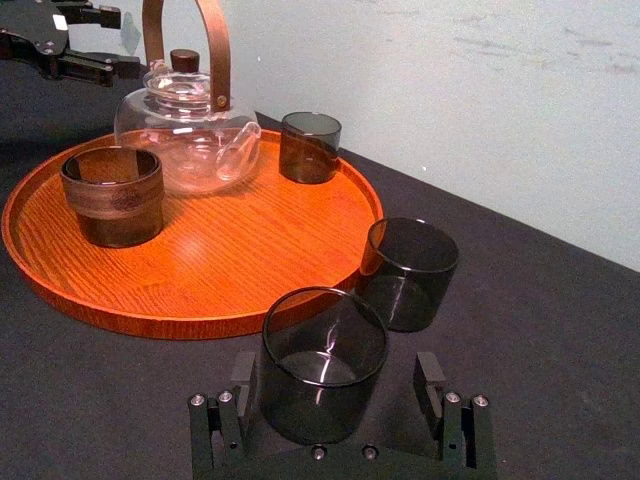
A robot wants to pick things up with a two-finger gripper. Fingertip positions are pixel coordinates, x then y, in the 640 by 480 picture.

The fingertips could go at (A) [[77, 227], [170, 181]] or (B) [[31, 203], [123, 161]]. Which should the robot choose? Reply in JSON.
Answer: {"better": "A", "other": "slips"}

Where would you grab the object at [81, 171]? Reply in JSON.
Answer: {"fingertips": [[54, 206], [176, 190]]}

